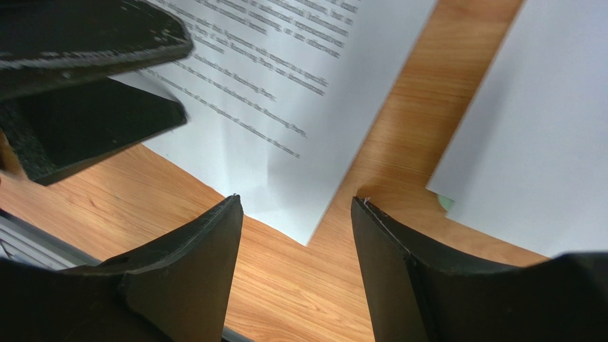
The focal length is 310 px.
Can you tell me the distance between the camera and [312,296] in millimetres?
200

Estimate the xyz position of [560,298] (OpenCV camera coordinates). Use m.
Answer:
(0.031, 0.015, 0.036)

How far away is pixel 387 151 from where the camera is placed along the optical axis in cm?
13.2

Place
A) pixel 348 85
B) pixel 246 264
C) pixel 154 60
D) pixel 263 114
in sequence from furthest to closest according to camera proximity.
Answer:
1. pixel 246 264
2. pixel 263 114
3. pixel 348 85
4. pixel 154 60

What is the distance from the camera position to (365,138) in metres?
0.13

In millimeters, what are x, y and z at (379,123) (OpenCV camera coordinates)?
(33, -20, 128)

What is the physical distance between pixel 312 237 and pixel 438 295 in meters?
0.12

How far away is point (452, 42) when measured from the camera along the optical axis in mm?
104

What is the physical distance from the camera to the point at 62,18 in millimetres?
87

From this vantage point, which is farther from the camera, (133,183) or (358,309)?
(133,183)

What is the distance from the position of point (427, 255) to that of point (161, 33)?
10.4 cm

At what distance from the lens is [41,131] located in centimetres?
14.5

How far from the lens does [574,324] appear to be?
35mm

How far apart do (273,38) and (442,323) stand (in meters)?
0.12

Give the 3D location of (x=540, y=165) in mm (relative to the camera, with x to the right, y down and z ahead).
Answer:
(86, -2, 109)

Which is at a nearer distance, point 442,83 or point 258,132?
point 442,83

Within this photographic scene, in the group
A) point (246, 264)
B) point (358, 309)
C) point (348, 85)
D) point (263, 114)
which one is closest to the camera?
point (348, 85)

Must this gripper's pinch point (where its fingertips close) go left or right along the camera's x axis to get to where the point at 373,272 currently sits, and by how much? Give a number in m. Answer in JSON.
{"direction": "right", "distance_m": 0.028}

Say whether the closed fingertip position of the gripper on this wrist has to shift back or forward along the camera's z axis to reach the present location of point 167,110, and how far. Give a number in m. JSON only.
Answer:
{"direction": "forward", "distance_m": 0.019}

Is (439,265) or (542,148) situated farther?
(542,148)

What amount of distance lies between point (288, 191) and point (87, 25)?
111mm

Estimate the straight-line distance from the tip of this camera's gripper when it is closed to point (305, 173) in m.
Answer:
0.02

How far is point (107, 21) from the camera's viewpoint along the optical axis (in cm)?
9.2

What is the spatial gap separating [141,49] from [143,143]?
0.411ft

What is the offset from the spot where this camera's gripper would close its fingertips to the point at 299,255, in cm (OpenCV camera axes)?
(0.0, 3.5, 3.7)

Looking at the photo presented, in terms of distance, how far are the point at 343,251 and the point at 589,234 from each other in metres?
0.10

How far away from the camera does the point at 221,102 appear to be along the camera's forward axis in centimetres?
15.9
